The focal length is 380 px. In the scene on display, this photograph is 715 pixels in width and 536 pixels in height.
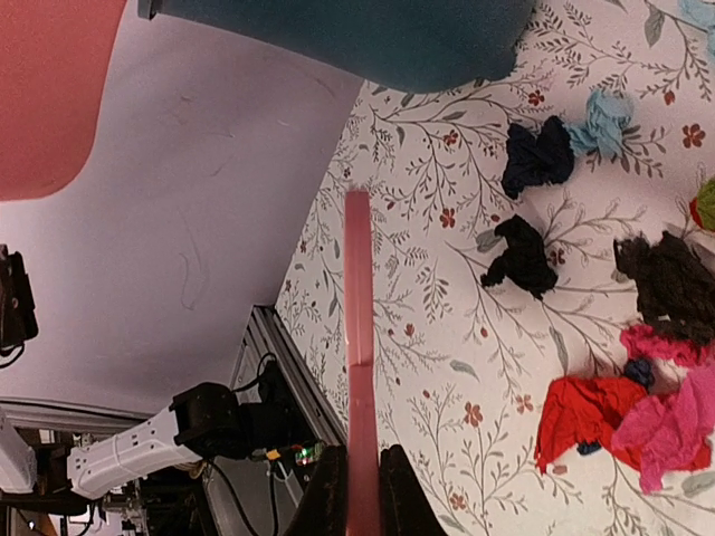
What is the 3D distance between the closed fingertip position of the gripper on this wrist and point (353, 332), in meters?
0.042

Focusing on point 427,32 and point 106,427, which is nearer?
point 427,32

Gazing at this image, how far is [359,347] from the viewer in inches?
4.72

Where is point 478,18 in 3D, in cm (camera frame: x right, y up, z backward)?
(8.7, 18.0, -22.7)

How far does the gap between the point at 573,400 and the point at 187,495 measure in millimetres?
3786

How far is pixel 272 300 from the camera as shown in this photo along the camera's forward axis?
0.650 meters

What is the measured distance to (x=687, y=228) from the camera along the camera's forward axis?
0.163 m

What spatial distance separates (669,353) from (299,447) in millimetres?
405

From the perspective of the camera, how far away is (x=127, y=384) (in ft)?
1.916

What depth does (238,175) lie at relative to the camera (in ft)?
1.689

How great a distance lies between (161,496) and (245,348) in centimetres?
330.9

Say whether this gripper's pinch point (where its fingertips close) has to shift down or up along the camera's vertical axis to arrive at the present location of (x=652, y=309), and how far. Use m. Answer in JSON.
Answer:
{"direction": "up", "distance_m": 0.028}

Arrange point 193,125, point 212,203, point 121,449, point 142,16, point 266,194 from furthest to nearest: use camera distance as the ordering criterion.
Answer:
1. point 266,194
2. point 212,203
3. point 193,125
4. point 121,449
5. point 142,16

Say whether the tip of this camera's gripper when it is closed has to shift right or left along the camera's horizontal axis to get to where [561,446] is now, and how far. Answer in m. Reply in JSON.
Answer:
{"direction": "right", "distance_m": 0.123}

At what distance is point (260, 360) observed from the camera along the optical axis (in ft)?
1.912

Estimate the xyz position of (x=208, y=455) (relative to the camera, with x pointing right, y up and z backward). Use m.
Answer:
(-0.177, -0.222, -0.387)

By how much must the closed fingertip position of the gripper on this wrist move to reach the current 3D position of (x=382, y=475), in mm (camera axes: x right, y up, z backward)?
(4, 5, 15)

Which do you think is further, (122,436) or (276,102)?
(276,102)

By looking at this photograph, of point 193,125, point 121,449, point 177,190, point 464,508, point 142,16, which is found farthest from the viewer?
point 177,190

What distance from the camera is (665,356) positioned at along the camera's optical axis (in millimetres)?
157

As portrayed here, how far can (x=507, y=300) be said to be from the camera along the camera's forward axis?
10.30 inches

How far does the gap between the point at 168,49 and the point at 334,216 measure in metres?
0.305

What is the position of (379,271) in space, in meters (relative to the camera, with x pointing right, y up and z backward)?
(0.020, -0.006, -0.383)

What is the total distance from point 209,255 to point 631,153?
54.2 cm

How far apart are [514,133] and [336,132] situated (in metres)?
0.343

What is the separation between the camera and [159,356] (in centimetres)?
59.2
